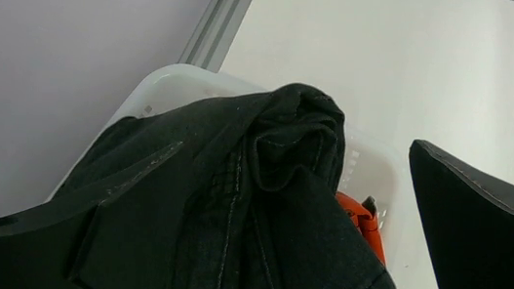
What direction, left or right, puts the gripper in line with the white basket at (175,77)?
left
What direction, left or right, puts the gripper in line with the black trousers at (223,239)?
left
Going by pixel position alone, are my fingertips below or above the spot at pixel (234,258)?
above
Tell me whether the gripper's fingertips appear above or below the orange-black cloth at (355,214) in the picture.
above
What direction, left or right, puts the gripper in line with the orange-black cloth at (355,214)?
right
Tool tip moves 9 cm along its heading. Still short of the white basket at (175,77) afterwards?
yes
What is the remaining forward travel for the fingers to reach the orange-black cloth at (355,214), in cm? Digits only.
2.4
